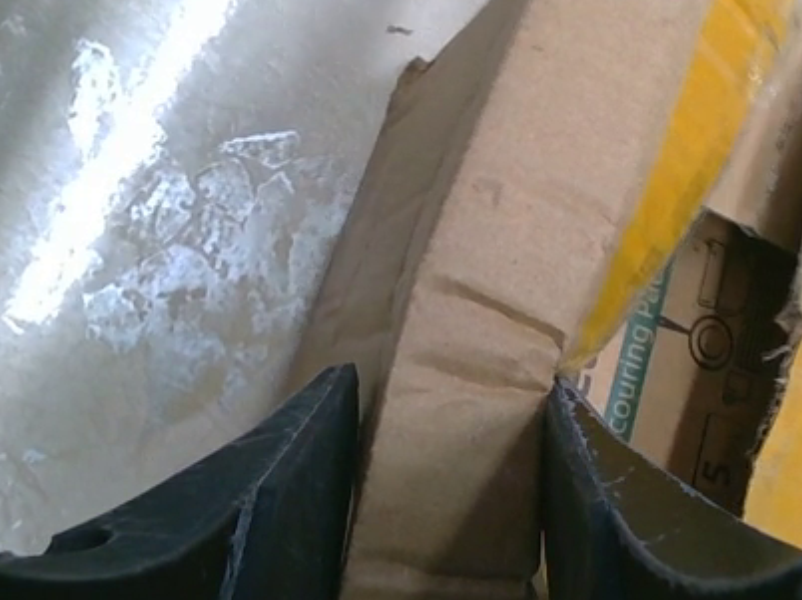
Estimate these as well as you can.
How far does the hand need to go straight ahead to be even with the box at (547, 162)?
Depth-wise, along the approach, the box at (547, 162) lies in front of the fingers by 0.9 inches.
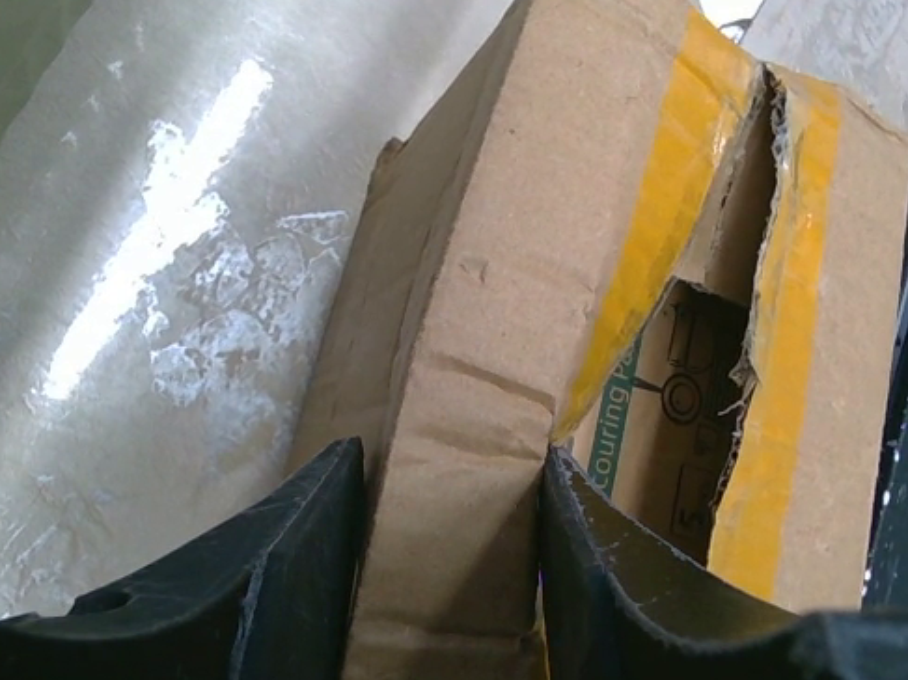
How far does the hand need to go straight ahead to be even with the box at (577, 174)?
Depth-wise, along the approach, the box at (577, 174) lies in front of the fingers by 1.4 inches.
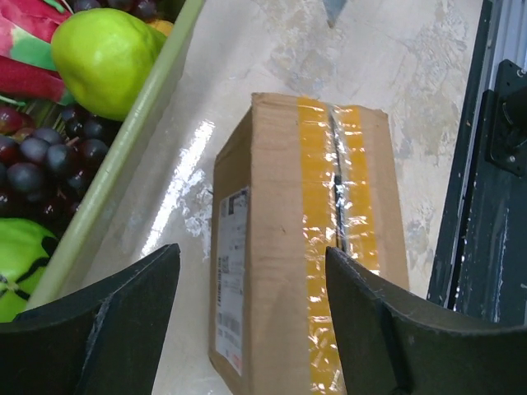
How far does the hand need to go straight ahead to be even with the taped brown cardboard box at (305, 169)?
Depth-wise, along the approach, the taped brown cardboard box at (305, 169) lies in front of the fingers by 3.1 inches.
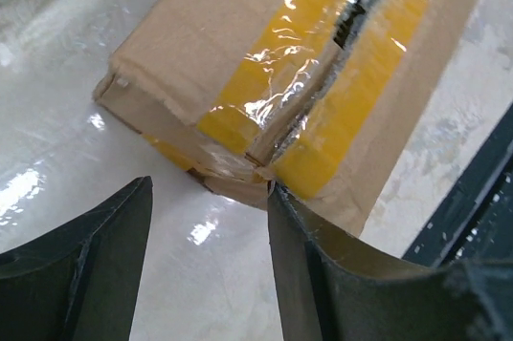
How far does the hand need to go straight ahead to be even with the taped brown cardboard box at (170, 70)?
Depth-wise, along the approach, the taped brown cardboard box at (170, 70) lies in front of the fingers by 0.9 inches.
